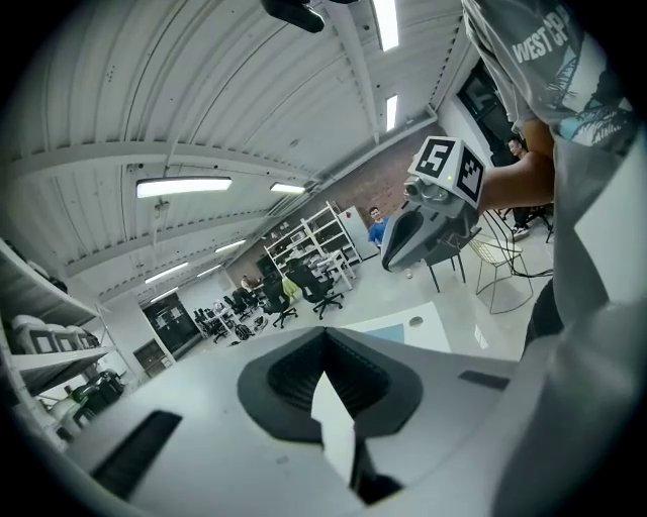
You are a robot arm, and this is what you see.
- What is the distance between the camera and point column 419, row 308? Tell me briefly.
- Depth: 0.59 m.
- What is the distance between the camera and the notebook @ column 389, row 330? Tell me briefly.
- Depth: 0.56 m.
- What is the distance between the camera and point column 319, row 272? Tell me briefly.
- Depth: 3.21 m.
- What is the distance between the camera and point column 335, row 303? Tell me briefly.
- Depth: 2.69 m.
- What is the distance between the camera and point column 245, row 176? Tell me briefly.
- Depth: 2.43 m.
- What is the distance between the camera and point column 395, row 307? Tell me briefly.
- Depth: 1.83 m.
